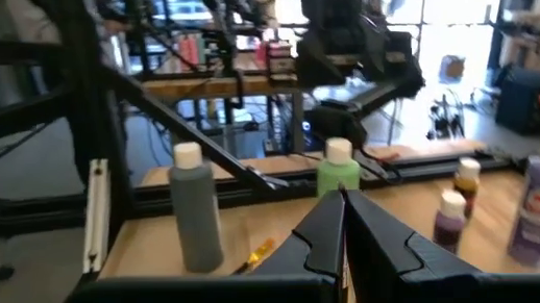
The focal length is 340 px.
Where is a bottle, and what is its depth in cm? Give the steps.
Location: (191, 176)
Opposite edges: (174, 210), (216, 204)
Size in the image = √((216 − 174)² + (210 − 204)²) = 42 px
Actual size ≈ 4.7 cm
Depth = focal length × actual size / size in the image = 340 × 4.7 / 42 = 38.0 cm
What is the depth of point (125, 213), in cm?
50.6
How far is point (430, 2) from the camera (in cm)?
427.0
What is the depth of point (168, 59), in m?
1.689
